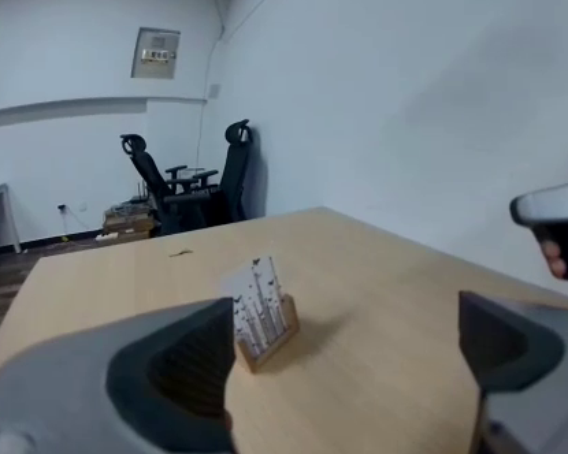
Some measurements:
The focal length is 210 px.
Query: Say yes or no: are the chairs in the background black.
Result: Yes, they are black.
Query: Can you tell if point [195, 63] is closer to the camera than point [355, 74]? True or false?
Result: false
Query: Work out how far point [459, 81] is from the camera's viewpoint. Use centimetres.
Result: ~31.9 cm
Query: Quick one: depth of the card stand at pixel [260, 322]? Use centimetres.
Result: ~26.8 cm
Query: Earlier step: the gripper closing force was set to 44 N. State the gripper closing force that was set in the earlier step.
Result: The gripper closing force was set to 44 N.
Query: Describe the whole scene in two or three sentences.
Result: A light wood-coloured tabletop fills much of the view, with a small wooden holder on it carrying a white patterned card or sheet. Grey and black gripper parts are blurred in the foreground, and part of another device with fingertips shows at the right edge. Behind the table are black chairs with headrests, some boxes on the floor and plain white walls.
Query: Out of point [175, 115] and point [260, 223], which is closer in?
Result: point [260, 223]
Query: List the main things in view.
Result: Table, wooden holder with patterned sheet, gripper jaws, black chairs, boxes, wall panel, fingertips
